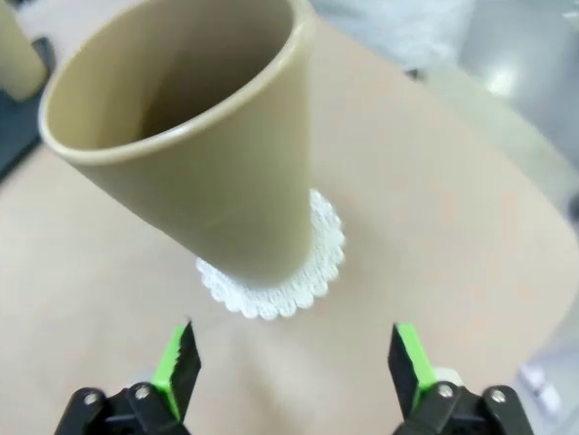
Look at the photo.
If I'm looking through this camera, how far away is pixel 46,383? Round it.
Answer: Somewhere near 21 centimeters.
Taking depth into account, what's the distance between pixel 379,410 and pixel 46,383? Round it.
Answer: About 24 centimeters, straight-line.
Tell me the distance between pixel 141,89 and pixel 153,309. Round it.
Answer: Estimated: 15 centimeters.
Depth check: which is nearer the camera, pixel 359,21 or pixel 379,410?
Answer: Pixel 379,410, by the look of it.
